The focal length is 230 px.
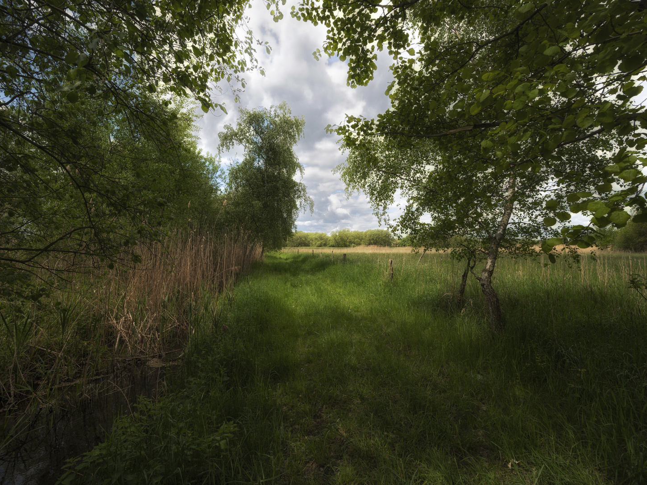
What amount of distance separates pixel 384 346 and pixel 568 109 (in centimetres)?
341

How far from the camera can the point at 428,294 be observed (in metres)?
5.77

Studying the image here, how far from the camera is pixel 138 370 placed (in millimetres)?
3380

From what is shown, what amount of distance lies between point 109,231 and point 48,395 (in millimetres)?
2217

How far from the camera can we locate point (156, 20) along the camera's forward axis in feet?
7.23

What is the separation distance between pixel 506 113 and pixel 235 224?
33.6 feet

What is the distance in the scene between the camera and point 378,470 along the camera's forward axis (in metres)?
1.84

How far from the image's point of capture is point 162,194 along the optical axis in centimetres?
270

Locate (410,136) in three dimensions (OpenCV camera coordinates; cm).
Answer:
(122, -150, 333)

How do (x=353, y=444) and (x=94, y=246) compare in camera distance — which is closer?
(x=353, y=444)

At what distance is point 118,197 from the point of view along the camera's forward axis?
100 inches

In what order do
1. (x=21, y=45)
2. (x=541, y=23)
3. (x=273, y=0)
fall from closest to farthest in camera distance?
(x=21, y=45)
(x=541, y=23)
(x=273, y=0)

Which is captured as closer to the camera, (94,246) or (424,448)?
(424,448)

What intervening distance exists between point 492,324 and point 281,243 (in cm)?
1223

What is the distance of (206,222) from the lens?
710 centimetres

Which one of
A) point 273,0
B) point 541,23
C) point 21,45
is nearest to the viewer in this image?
point 21,45

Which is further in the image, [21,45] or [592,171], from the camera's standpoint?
[592,171]

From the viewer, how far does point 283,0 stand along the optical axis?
11.4ft

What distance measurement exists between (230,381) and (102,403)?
1598mm

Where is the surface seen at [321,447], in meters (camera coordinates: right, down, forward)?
(-0.03, 1.84, 2.04)

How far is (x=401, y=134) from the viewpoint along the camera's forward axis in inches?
124

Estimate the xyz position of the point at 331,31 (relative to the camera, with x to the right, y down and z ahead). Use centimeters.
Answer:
(10, -341, 371)

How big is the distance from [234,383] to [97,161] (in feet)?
10.0
